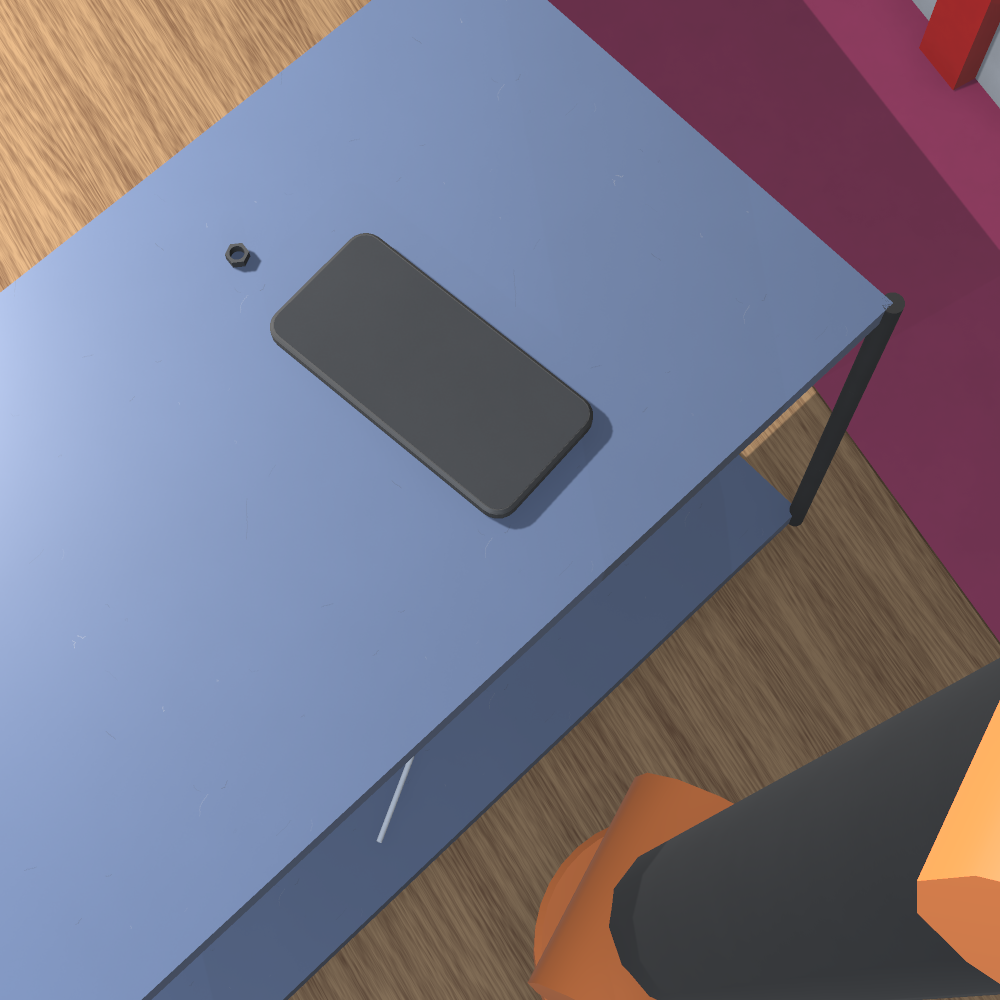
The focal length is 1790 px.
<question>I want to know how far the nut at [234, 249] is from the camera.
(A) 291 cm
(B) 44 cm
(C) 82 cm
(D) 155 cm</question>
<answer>C</answer>
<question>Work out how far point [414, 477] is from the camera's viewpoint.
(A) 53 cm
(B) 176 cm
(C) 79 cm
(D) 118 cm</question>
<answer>C</answer>
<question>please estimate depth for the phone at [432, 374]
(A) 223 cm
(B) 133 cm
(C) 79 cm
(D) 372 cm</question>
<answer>C</answer>
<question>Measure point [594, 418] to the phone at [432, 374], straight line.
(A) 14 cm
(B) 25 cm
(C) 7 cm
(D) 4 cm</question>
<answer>C</answer>
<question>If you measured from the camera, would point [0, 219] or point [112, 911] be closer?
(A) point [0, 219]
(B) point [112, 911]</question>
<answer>B</answer>
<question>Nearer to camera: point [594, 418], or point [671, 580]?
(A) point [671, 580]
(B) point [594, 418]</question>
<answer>B</answer>
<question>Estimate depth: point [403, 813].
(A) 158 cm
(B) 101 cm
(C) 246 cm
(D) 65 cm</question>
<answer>B</answer>
